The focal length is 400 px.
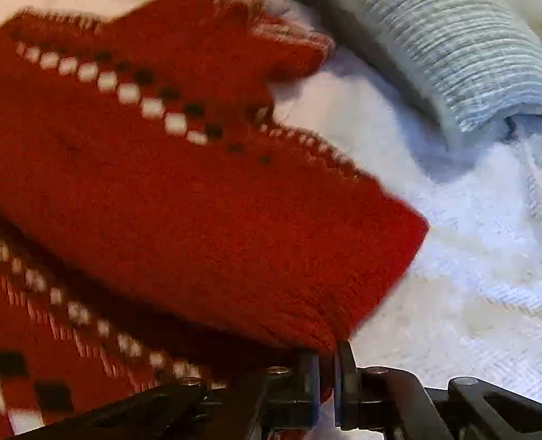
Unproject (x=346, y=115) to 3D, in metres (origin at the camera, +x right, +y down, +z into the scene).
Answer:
(0.065, -0.093, 0.350)

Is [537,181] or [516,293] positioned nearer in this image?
[516,293]

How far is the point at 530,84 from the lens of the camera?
0.38 m

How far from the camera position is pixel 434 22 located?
333 millimetres

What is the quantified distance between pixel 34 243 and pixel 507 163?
0.41 metres

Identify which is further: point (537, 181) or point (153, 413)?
point (537, 181)

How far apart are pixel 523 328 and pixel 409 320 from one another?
8.6 centimetres

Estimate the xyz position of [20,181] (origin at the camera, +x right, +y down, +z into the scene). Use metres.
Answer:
(-0.114, -0.020, 0.160)

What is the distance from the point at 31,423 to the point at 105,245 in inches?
2.92

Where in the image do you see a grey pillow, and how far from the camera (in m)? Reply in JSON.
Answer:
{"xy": [436, 40], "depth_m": 0.328}

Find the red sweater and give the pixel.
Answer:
(152,182)

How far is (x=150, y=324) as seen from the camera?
148 mm

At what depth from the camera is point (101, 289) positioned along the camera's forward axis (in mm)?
150

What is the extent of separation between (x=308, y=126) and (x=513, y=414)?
28.4cm

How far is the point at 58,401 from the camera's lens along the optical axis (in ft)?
0.38

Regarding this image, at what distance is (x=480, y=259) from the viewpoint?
25.3 cm

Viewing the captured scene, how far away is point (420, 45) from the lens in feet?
1.10

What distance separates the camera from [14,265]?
144 mm

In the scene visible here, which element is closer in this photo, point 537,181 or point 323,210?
point 323,210
